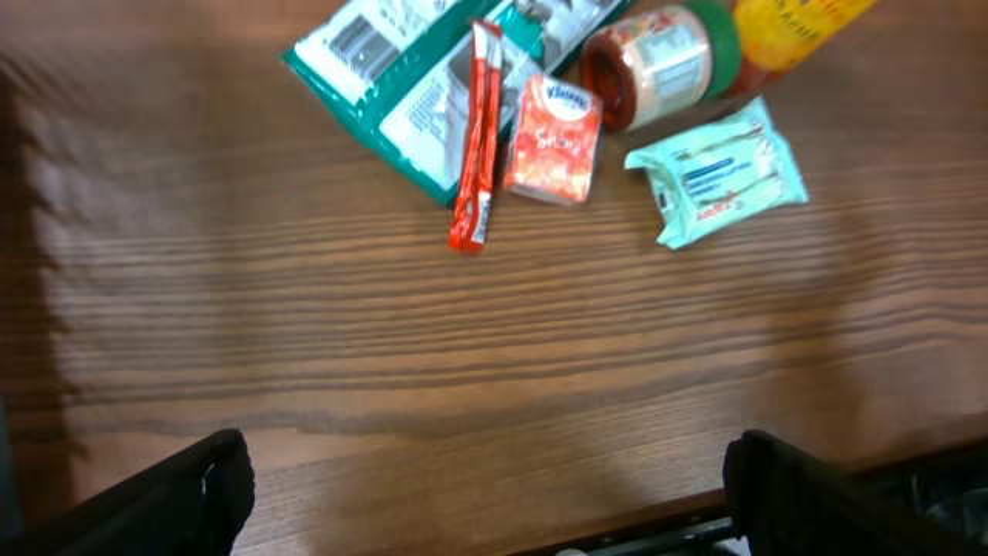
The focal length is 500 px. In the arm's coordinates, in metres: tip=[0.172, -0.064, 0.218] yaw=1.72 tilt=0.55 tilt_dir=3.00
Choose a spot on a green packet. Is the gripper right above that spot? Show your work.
Green packet: at (721, 170)
Going straight down, the gripper lands at: (431, 354)
Offset right in the picture ≈ 0.197 m
Offset up in the picture ≈ 0.127 m
Picture right, in the arm's axes = (cos(yaw), sin(yaw)) = (cos(1.72), sin(1.72)) = (-0.149, 0.989)
Picture up, in the arm's axes = (-sin(yaw), cos(yaw)) = (-0.989, -0.149)
Move = offset right × picture right + offset up × picture up = 0.197 × (-0.149, 0.989) + 0.127 × (-0.989, -0.149) = (-0.155, 0.176) m
Target = tip + move = (0.172, -0.064) + (-0.155, 0.176) = (0.017, 0.112) m
Distance to move = √((-0.155)² + 0.176²) = 0.235 m
Lined up (within 0.02 m)? 0.235 ≥ 0.02, so no
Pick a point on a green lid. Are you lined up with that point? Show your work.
Green lid: at (729, 56)
Going straight down, the gripper lands at: (431, 354)
Offset right in the picture ≈ 0.180 m
Offset up in the picture ≈ 0.190 m
Picture right, in the arm's axes = (cos(yaw), sin(yaw)) = (cos(1.72), sin(1.72)) = (-0.149, 0.989)
Picture up, in the arm's axes = (-sin(yaw), cos(yaw)) = (-0.989, -0.149)
Move = offset right × picture right + offset up × picture up = 0.180 × (-0.149, 0.989) + 0.190 × (-0.989, -0.149) = (-0.215, 0.150) m
Target = tip + move = (0.172, -0.064) + (-0.215, 0.150) = (-0.043, 0.086) m
Distance to move = √((-0.215)² + 0.150²) = 0.262 m
Lined up (within 0.02 m)? 0.262 ≥ 0.02, so no
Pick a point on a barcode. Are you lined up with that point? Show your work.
Barcode: at (362, 47)
Going straight down, the gripper lands at: (431, 354)
Offset right in the picture ≈ -0.048 m
Offset up in the picture ≈ 0.195 m
Picture right, in the arm's axes = (cos(yaw), sin(yaw)) = (cos(1.72), sin(1.72)) = (-0.149, 0.989)
Picture up, in the arm's axes = (-sin(yaw), cos(yaw)) = (-0.989, -0.149)
Move = offset right × picture right + offset up × picture up = -0.048 × (-0.149, 0.989) + 0.195 × (-0.989, -0.149) = (-0.186, -0.077) m
Target = tip + move = (0.172, -0.064) + (-0.186, -0.077) = (-0.014, -0.141) m
Distance to move = √((-0.186)² + (-0.077)²) = 0.201 m
Lined up (within 0.02 m)? 0.201 ≥ 0.02, so no
